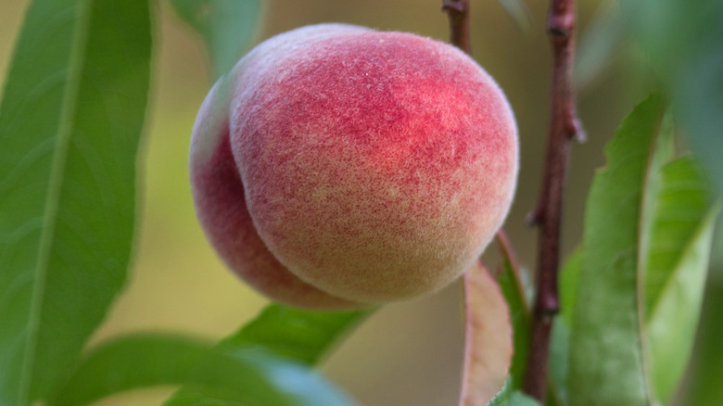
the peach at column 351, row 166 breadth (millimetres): 59
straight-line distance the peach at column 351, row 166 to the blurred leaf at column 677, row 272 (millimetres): 114
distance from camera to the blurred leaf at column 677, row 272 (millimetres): 285
